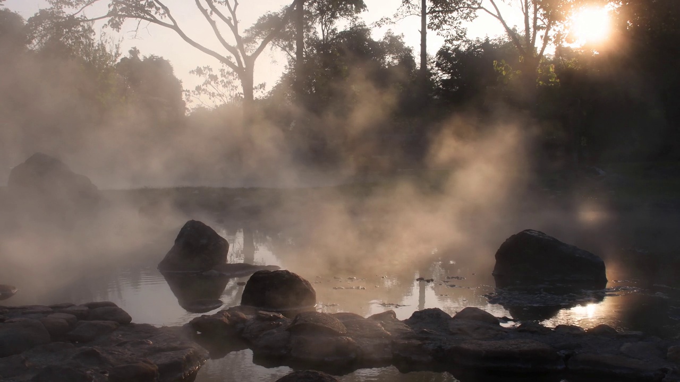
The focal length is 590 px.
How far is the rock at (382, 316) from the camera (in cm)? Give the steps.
Opposite edges: (367, 318), (397, 319)
Actual size ≈ 33.7 cm
Size in the image = √((397 - 367)² + (319 - 318)²) = 30 px
Distance = focal length × actual size / size in the image = 590 × 33.7 / 30 = 662.8 cm
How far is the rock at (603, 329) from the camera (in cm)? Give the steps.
Opposite edges: (586, 330), (617, 332)
Actual size ≈ 31.9 cm
Size in the image = √((617 - 586)² + (332 - 330)²) = 31 px
Distance = focal length × actual size / size in the image = 590 × 31.9 / 31 = 607.1 cm
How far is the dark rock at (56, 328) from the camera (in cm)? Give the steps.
Opposite edges: (46, 316), (60, 338)
Actual size ≈ 25.2 cm
Size in the image = √((60 - 46)² + (338 - 316)²) = 26 px
Distance = focal length × actual size / size in the image = 590 × 25.2 / 26 = 571.8 cm
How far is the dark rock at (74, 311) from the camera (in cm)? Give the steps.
Opposite edges: (59, 310), (84, 318)
Actual size ≈ 28.5 cm
Size in the image = √((84 - 59)² + (318 - 310)²) = 26 px
Distance = focal length × actual size / size in the image = 590 × 28.5 / 26 = 646.7 cm
